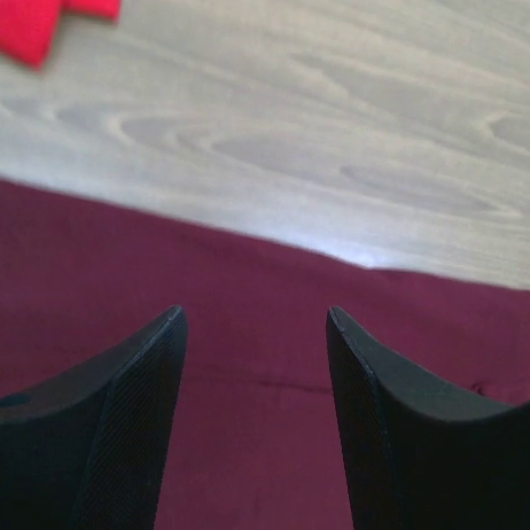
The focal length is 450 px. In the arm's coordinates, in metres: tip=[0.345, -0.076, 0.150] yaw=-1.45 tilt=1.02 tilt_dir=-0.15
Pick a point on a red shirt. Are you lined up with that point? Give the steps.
Red shirt: pixel (7, 7)
Where the gripper would land if lowered vertically: (175, 309)
Error right in the picture ≈ -0.094 m
Error up in the picture ≈ 0.157 m
Picture right, in the arm's axes = (cos(yaw), sin(yaw)) = (cos(-1.45), sin(-1.45)) = (0.121, -0.993)
Picture up, in the arm's axes = (-sin(yaw), cos(yaw)) = (0.993, 0.121)
Move = error right × picture right + error up × picture up = -0.094 × (0.121, -0.993) + 0.157 × (0.993, 0.121) = (0.145, 0.112) m
Goal = tip + move = (0.345, -0.076) + (0.145, 0.112) = (0.490, 0.036) m
Length of the move = √(0.145² + 0.112²) = 0.183 m
Lined up (within 0.02 m)? 0.183 ≥ 0.02, so no
